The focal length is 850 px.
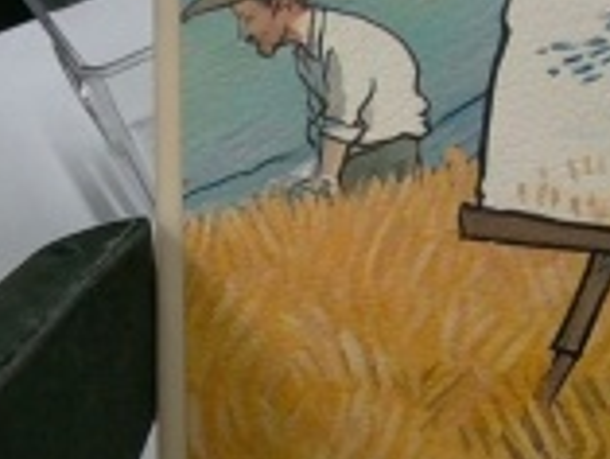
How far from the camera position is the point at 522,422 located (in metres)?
0.084

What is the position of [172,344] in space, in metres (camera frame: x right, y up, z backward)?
(-0.013, -0.012, -0.092)

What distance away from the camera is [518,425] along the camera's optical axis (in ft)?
0.276

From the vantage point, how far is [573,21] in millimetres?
87

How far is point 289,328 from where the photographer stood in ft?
0.293

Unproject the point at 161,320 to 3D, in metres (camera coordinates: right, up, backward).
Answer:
(-0.015, -0.010, -0.093)

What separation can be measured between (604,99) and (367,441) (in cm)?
4.3

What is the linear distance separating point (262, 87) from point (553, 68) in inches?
1.23

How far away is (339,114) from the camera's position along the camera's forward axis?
0.090 metres

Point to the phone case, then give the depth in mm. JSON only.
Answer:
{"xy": [514, 188], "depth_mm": 86}

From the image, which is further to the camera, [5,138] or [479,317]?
[5,138]

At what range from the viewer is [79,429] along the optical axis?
0.258 ft

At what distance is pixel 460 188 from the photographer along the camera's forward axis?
0.088 m

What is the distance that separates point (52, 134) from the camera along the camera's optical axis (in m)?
0.396

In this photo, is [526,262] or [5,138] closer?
[526,262]

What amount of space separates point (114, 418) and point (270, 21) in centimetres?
4.4
